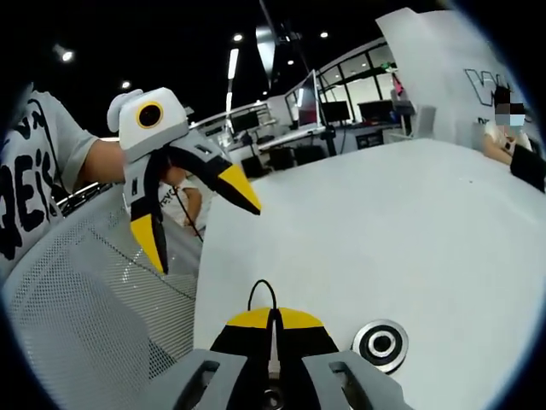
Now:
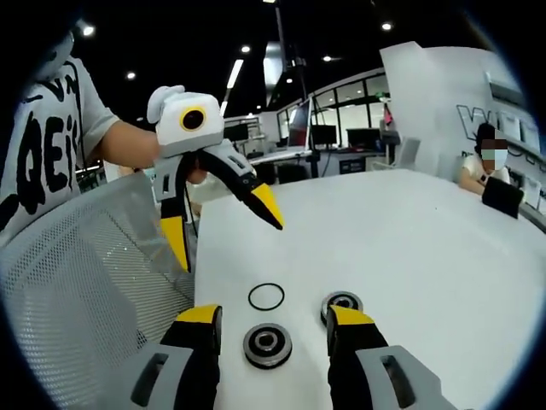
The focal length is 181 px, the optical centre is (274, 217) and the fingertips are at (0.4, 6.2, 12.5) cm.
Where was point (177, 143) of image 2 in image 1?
[140, 143]
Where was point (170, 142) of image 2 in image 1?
[132, 144]
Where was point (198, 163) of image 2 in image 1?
[169, 160]
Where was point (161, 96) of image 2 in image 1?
[119, 101]
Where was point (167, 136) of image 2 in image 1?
[128, 139]
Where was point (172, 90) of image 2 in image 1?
[132, 93]
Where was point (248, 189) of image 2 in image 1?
[216, 174]
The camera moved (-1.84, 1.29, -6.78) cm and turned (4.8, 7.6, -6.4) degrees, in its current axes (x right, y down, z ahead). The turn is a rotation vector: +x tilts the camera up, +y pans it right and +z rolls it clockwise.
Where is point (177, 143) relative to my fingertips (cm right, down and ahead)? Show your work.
Same point in image 1: (140, 143)
Lens distortion: too large to triangulate
Depth ~ 16.2 cm
Right of the camera ~ -10.4 cm
Down from the camera ~ -8.0 cm
From the fingertips = (right, down, depth) - fingertips = (-10.4, -8.0, 16.2) - (0.4, 6.2, 12.5) = (-10.8, -14.2, 3.7) cm
Is that point where the fingertips would close? no
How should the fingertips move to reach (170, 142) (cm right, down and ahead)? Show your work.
Same point in image 1: (132, 144)
Lens distortion: too large to triangulate
Depth ~ 15.6 cm
Right of the camera ~ -11.0 cm
Down from the camera ~ -8.0 cm
From the fingertips = (right, down, depth) - fingertips = (-11.0, -8.0, 15.6) - (0.4, 6.2, 12.5) = (-11.4, -14.2, 3.1) cm
Is that point where the fingertips would close? no
